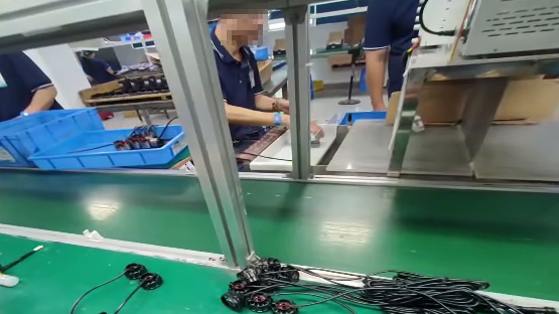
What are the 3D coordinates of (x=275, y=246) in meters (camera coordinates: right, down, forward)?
(-0.005, 0.235, 0.604)

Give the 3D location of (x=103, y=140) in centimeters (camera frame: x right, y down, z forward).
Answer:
(-79.9, -9.7, 147.9)

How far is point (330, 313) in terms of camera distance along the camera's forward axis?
39.0cm

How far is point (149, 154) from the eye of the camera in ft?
3.60

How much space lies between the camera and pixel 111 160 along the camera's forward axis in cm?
111.0

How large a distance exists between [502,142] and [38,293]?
1319mm

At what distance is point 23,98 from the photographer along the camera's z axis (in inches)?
62.94

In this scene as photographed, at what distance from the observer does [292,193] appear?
2.713ft

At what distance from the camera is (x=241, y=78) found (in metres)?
1.45

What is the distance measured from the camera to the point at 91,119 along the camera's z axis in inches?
58.70

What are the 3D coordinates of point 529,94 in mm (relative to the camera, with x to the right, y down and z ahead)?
(804, -232, 1257)

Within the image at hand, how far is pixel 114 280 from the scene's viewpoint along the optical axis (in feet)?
1.59

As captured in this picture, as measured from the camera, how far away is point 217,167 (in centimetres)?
40.5
